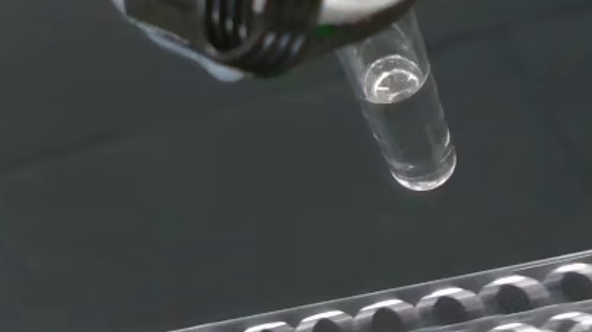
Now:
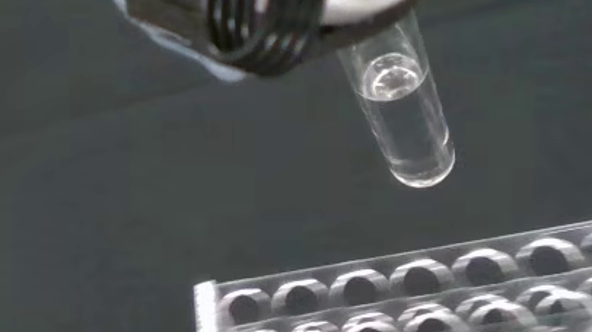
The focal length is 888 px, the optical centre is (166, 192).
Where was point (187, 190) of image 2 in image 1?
[74, 250]
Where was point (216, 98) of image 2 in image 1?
[108, 158]
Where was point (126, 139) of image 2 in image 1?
[19, 199]
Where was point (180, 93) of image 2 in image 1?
[74, 153]
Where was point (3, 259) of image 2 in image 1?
out of view
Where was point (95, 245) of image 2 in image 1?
out of view
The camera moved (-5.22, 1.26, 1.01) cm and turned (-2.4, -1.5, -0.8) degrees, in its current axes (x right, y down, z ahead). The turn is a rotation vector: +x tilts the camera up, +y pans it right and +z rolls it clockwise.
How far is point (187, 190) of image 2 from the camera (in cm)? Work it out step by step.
Same point in image 1: (74, 250)
Lens distortion: small
With the camera's turn undone = (74, 250) rotated by (2.4, 1.5, 0.8) degrees = (97, 212)
Shift in x = 97 − 187 = -90 px
Pixels from centre = 97 − 166 = -69 px
Depth = (focal length × move right − pixels from centre × move ahead) / shift = (888 × (-5.22) − (-69) × 1.01) / (-90) = (-4635.36 − (-69.69)) / (-90) = -4565.67 / (-90) = 50.7 cm
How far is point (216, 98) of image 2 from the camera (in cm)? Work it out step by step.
Same point in image 1: (108, 158)
Lens distortion: small
With the camera's turn undone = (108, 158) rotated by (2.4, 1.5, 0.8) degrees = (132, 120)
Shift in x = 132 − 216 = -84 px
Pixels from centre = 132 − 166 = -34 px
Depth = (focal length × move right − pixels from centre × move ahead) / shift = (888 × (-5.22) − (-34) × 1.01) / (-84) = (-4635.36 − (-34.34)) / (-84) = -4601.02 / (-84) = 54.8 cm
